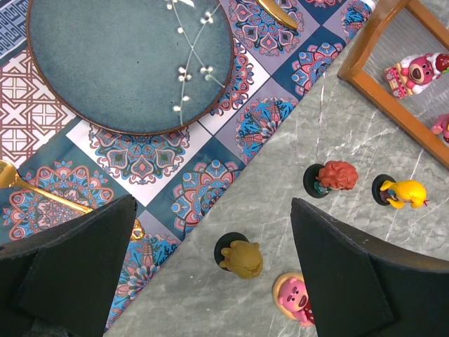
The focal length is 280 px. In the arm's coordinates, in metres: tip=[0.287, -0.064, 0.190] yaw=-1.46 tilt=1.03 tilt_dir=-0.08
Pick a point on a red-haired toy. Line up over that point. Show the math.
Red-haired toy: at (335, 175)
Spot straight below the gripper: (173, 202)
Offset right in the image ≈ 0.184 m
Offset up in the image ≈ 0.033 m
Image right, in the arm's axes = (cos(yaw), sin(yaw)) = (cos(-1.46), sin(-1.46)) = (0.111, -0.994)
Image up, in the arm's axes = (-sin(yaw), cos(yaw)) = (0.994, 0.111)
Move = offset right · image right + offset up · image up = 0.184 · (0.111, -0.994) + 0.033 · (0.994, 0.111) = (0.053, -0.179) m
Target = tip + move = (0.287, -0.064) + (0.053, -0.179) = (0.340, -0.243) m
Distance to move = √(0.053² + (-0.179)²) = 0.187 m
Lined up to begin with (within 0.02 m)? 0.187 ≥ 0.02, so no
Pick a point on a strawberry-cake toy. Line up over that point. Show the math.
Strawberry-cake toy: at (290, 298)
Spot straight below the gripper: (173, 202)
Offset right in the image ≈ 0.134 m
Offset up in the image ≈ -0.109 m
Image right, in the arm's axes = (cos(yaw), sin(yaw)) = (cos(-1.46), sin(-1.46)) = (0.111, -0.994)
Image up, in the arm's axes = (-sin(yaw), cos(yaw)) = (0.994, 0.111)
Move = offset right · image right + offset up · image up = 0.134 · (0.111, -0.994) + (-0.109) · (0.994, 0.111) = (-0.093, -0.145) m
Target = tip + move = (0.287, -0.064) + (-0.093, -0.145) = (0.194, -0.209) m
Distance to move = √((-0.093)² + (-0.145)²) = 0.172 m
Lined up to begin with (within 0.02 m)? 0.172 ≥ 0.02, so no
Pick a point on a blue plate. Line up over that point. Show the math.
Blue plate: at (113, 57)
Spot straight below the gripper: (173, 202)
Offset right in the image ≈ -0.073 m
Offset up in the image ≈ 0.157 m
Image right, in the arm's axes = (cos(yaw), sin(yaw)) = (cos(-1.46), sin(-1.46)) = (0.111, -0.994)
Image up, in the arm's axes = (-sin(yaw), cos(yaw)) = (0.994, 0.111)
Move = offset right · image right + offset up · image up = -0.073 · (0.111, -0.994) + 0.157 · (0.994, 0.111) = (0.148, 0.090) m
Target = tip + move = (0.287, -0.064) + (0.148, 0.090) = (0.435, 0.026) m
Distance to move = √(0.148² + 0.090²) = 0.173 m
Lined up to begin with (within 0.02 m)? 0.173 ≥ 0.02, so no
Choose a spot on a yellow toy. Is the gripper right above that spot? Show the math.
Yellow toy: at (389, 192)
Spot straight below the gripper: (173, 202)
Offset right in the image ≈ 0.296 m
Offset up in the image ≈ 0.015 m
Image right, in the arm's axes = (cos(yaw), sin(yaw)) = (cos(-1.46), sin(-1.46)) = (0.111, -0.994)
Image up, in the arm's axes = (-sin(yaw), cos(yaw)) = (0.994, 0.111)
Move = offset right · image right + offset up · image up = 0.296 · (0.111, -0.994) + 0.015 · (0.994, 0.111) = (0.048, -0.293) m
Target = tip + move = (0.287, -0.064) + (0.048, -0.293) = (0.335, -0.357) m
Distance to move = √(0.048² + (-0.293)²) = 0.297 m
Lined up (within 0.02 m)? 0.297 ≥ 0.02, so no
